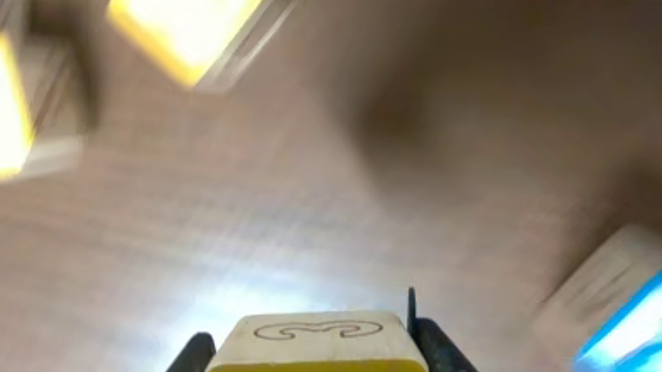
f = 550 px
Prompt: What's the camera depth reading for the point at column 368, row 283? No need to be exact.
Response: 16 cm

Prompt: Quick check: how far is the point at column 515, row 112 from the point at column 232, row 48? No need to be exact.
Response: 8 cm

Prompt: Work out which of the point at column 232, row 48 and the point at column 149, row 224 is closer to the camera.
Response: the point at column 232, row 48

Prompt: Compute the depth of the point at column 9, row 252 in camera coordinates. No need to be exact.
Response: 17 cm

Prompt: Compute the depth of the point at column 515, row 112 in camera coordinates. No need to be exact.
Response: 15 cm

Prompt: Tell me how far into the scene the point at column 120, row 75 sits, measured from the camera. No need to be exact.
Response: 16 cm

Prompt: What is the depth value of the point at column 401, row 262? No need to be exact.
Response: 16 cm

